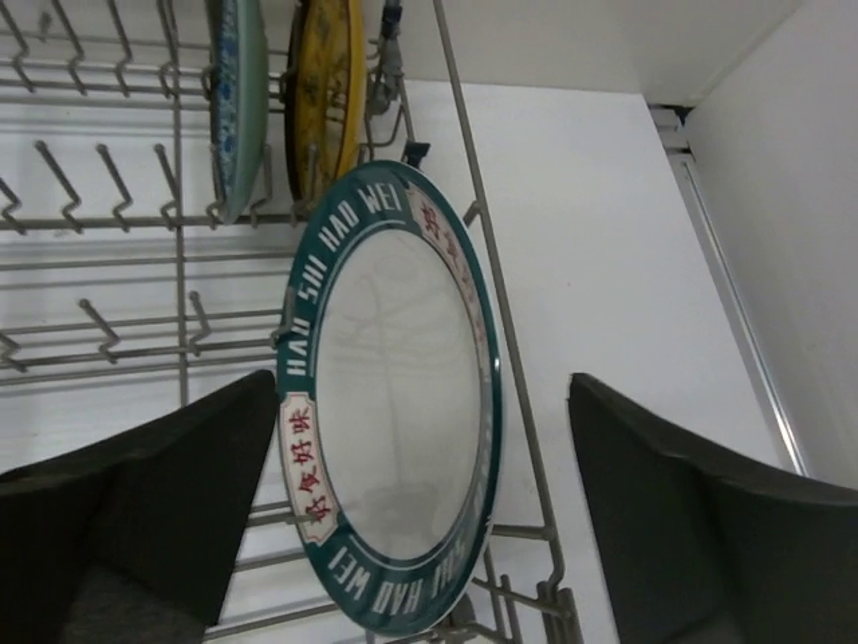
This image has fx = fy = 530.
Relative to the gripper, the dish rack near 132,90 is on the left.
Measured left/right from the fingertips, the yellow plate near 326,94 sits 69 mm to the left.
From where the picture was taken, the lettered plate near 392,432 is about 239 mm away.
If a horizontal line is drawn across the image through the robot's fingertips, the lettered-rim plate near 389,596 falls below it.
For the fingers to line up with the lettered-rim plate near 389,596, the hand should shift 15 mm to the left.
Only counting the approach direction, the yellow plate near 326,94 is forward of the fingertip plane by 245 mm.
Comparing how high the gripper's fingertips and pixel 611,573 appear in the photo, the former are higher.
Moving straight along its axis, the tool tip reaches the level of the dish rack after 275 mm.
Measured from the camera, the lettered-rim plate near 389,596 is 215 mm away.
